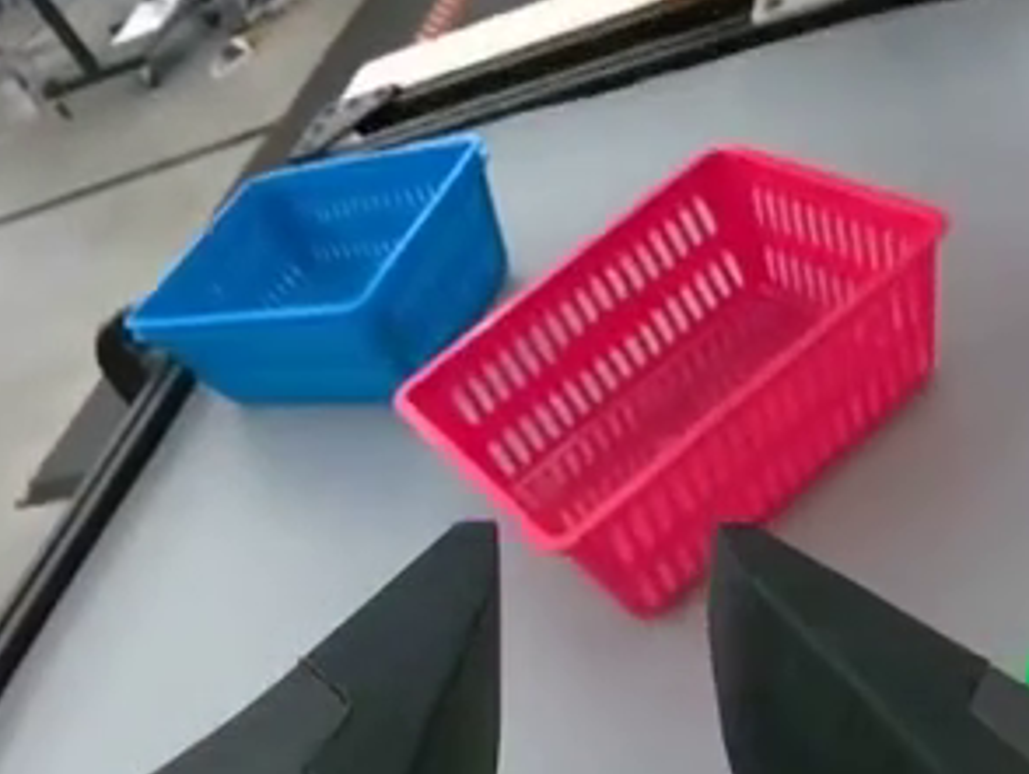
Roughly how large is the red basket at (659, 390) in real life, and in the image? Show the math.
True size ~ 16.0 cm
Opposite edges: (515, 513), (887, 194)
Size in the image = sqrt((887 - 515)**2 + (513 - 194)**2) = 490 px
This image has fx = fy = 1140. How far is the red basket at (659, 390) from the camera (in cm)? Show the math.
Depth = focal length * true size / size in the image = 1140 * 16.0 / 490 = 37.2 cm
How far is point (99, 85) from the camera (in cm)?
483.6
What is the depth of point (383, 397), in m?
0.48
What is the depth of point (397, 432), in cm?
46.6
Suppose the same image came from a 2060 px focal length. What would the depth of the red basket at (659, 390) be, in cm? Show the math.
Depth = focal length * true size / size in the image = 2060 * 16.0 / 490 = 67.3 cm
